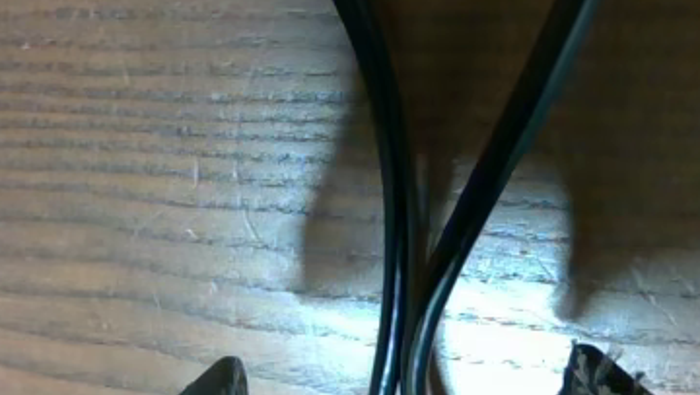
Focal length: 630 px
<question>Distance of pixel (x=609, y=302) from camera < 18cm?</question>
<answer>Yep</answer>
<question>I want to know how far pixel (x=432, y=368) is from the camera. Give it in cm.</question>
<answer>Around 11.4cm.</answer>
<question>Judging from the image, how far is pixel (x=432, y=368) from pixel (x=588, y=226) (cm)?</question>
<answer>Estimated: 3.9cm.</answer>
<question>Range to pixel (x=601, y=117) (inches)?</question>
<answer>About 3.5in from the camera.</answer>
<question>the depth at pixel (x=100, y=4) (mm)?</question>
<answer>102mm or so.</answer>
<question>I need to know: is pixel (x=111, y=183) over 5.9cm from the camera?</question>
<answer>Yep</answer>
